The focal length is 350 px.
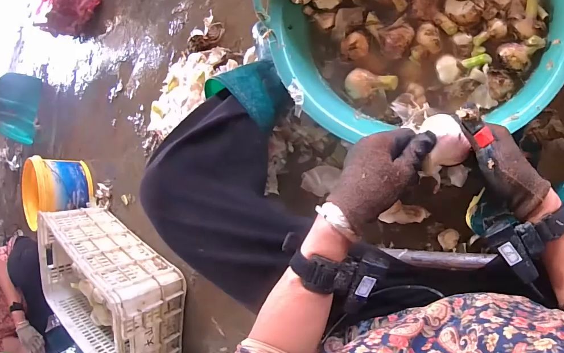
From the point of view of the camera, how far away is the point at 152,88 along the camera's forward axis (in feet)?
3.441

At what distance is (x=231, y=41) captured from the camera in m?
0.875

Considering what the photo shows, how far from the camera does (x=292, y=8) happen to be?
61.3 centimetres

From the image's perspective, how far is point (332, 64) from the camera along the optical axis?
0.630 metres

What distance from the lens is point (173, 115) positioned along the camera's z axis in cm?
77.7

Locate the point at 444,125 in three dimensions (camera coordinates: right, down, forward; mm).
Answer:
(168, -54, 338)

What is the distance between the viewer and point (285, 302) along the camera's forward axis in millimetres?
342

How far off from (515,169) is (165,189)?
396 millimetres

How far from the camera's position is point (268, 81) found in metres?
0.651

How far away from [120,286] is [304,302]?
73.8 centimetres

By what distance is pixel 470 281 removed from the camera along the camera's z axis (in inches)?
13.96

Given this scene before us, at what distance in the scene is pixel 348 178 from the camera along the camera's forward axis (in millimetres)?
340

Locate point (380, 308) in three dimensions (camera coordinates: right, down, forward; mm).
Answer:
(111, 162, 394)

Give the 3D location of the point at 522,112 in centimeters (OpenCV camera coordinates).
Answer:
(33.9, -9.3, 41.1)

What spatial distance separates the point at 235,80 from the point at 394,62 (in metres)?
0.277
